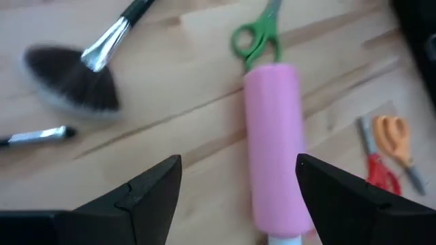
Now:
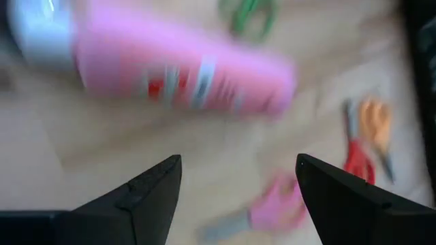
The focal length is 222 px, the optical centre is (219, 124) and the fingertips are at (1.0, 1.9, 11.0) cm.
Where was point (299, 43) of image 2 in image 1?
[306, 70]
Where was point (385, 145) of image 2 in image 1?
[407, 158]
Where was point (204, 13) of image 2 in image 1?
[218, 54]
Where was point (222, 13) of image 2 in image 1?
[235, 53]
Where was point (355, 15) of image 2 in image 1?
[358, 38]
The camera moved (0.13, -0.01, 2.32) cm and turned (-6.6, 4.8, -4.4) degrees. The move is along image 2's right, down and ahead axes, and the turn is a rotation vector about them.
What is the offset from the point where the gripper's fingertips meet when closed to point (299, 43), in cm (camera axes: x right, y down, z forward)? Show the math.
In image 1: (306, 70)
Lens distortion: small
Corrected for the turn = (306, 70) rotated by (6.6, -4.8, 4.4) degrees = (292, 50)
Shift in x = 292 - 299 = -7 px, too small to triangulate
Depth by eye ≈ 22.5 cm
Right of the camera = (x - centre x) · depth / focal length = (299 - 219) · 22.5 / 222 = 8.1 cm
Down from the camera = (y - centre y) · depth / focal length = (43 - 124) · 22.5 / 222 = -8.2 cm
Offset = (right, down, depth) - fingertips = (8.1, -8.2, 22.5) - (1.0, 1.9, 11.0) = (7.1, -10.1, 11.5) cm
Would closing now pinch that exact spot? no
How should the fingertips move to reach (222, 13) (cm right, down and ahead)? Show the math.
In image 1: (235, 53)
Lens distortion: small
Corrected for the turn = (235, 53) rotated by (6.6, -4.8, 4.4) degrees = (223, 25)
Shift in y = 25 - 13 = 12 px
Pixels from centre = 25 - 124 = -99 px
Depth = (focal length · move down - pixels from centre · move ahead) / shift = (222 · (-0.01) - (-99) · 2.32) / 12 = (-2.22 - (-229.68)) / 12 = 227.46 / 12 = 19.0 cm
Right of the camera = (x - centre x) · depth / focal length = (222 - 219) · 19.0 / 222 = 0.3 cm
Down from the camera = (y - centre y) · depth / focal length = (13 - 124) · 19.0 / 222 = -9.5 cm
Offset = (right, down, depth) - fingertips = (0.3, -9.5, 19.0) - (1.0, 1.9, 11.0) = (-0.7, -11.4, 8.0) cm
Would closing now pinch that exact spot? no
